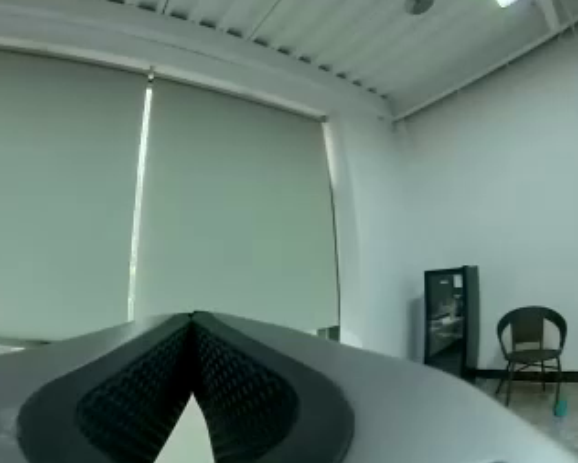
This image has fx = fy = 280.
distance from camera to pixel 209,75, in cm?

184.3 cm

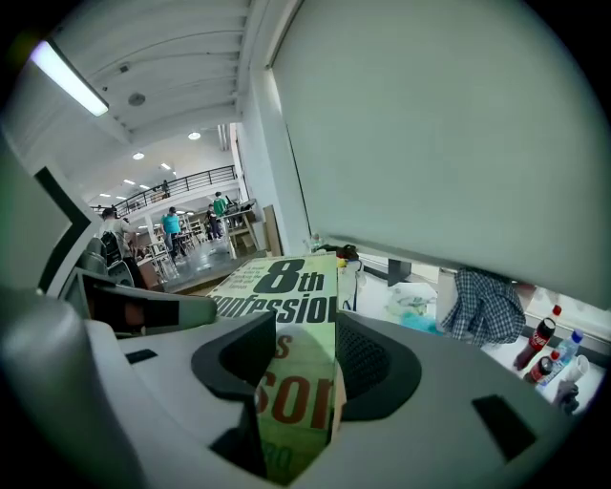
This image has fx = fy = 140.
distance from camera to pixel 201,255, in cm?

347.0 cm

